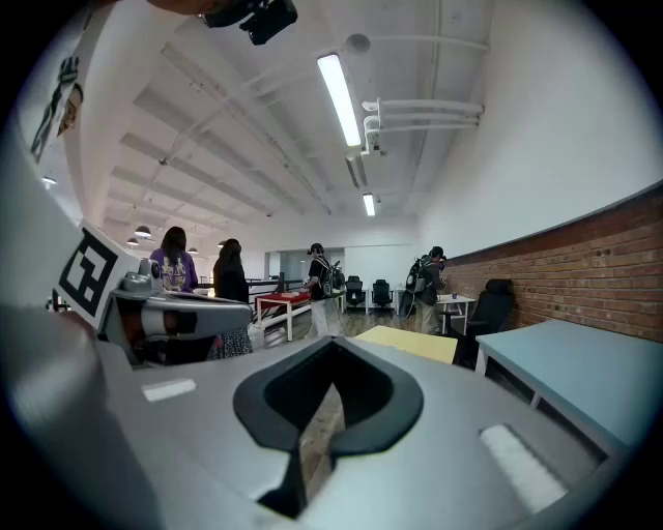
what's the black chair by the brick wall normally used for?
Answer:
it's for sitting on, usually while working at a desk.
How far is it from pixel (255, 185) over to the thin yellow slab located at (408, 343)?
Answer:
483 centimetres
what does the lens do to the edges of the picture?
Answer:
fisheye distortion with dark corners
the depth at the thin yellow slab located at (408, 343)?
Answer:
85 centimetres
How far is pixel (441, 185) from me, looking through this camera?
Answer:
247 centimetres
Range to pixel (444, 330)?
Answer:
196 centimetres
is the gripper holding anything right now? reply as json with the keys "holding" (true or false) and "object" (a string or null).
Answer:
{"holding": false, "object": null}
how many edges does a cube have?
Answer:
a cube has twelve edges.
